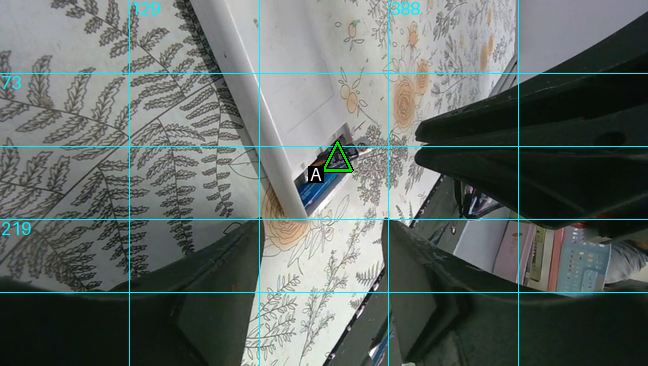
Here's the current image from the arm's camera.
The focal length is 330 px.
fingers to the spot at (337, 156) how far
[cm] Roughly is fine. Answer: 4 centimeters
